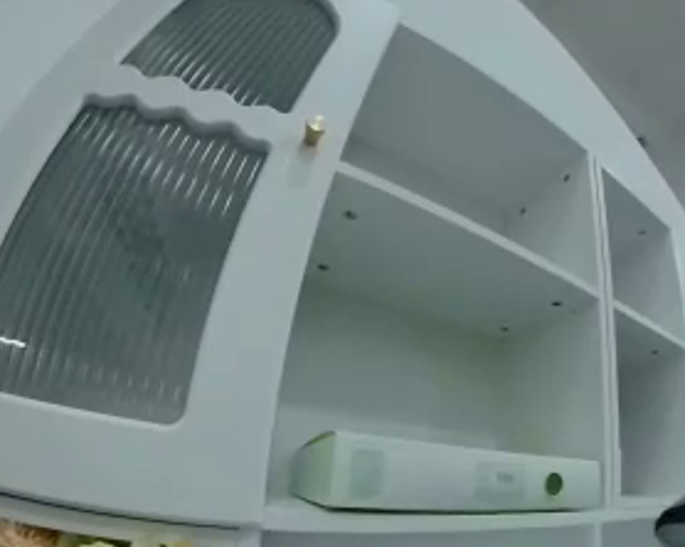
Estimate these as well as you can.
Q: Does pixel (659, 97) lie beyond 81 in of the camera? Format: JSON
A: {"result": true}
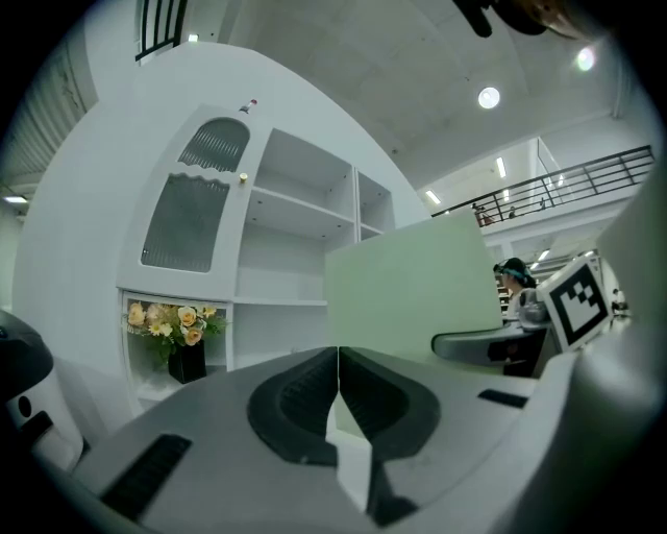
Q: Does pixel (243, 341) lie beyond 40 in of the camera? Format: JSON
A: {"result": false}
